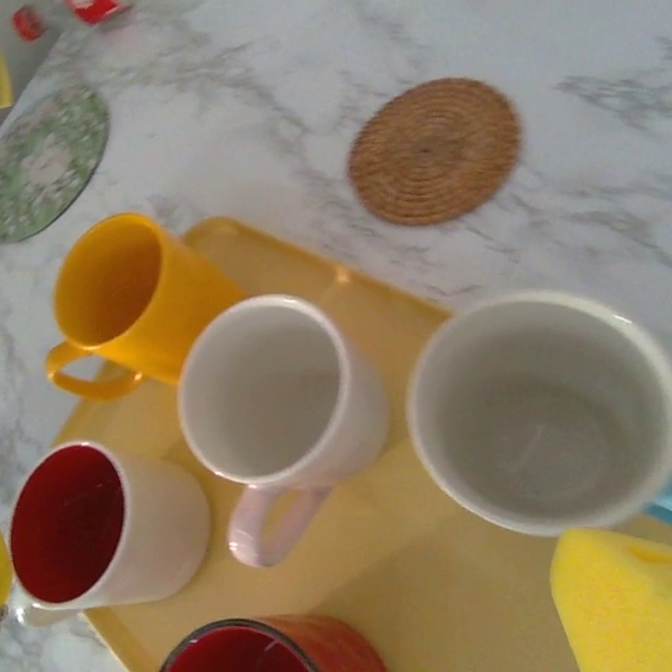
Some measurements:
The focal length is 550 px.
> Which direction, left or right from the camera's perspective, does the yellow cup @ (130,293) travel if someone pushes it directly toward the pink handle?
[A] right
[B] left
A
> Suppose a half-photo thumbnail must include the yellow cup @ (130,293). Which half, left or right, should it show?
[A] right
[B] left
B
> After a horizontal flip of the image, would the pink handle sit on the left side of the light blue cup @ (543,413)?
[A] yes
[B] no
B
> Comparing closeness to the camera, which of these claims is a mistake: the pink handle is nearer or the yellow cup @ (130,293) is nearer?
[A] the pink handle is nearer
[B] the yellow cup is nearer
B
